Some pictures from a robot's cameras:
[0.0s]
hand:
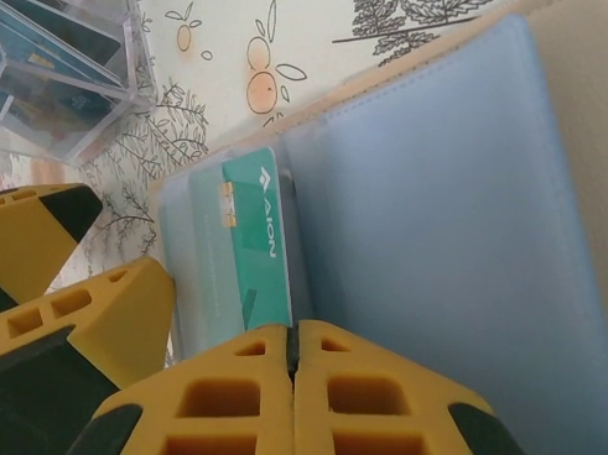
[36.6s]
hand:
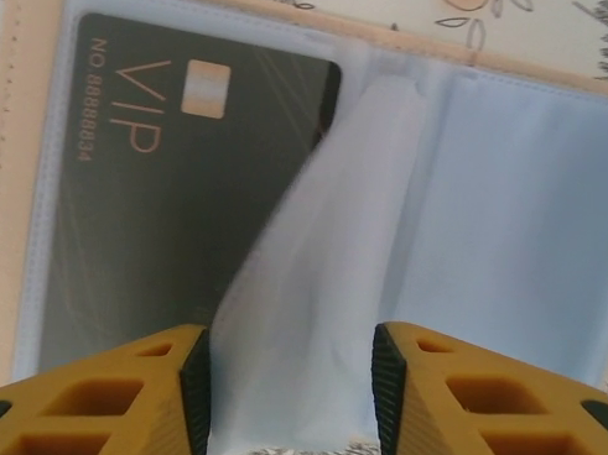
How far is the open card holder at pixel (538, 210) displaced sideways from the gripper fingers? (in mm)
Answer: 60 millimetres to the right
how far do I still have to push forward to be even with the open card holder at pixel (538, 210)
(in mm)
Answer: 34 millimetres
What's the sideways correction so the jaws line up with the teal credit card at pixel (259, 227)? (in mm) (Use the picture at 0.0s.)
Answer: 7 millimetres to the left
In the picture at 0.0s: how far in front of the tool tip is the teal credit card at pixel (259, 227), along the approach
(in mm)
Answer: 21 millimetres
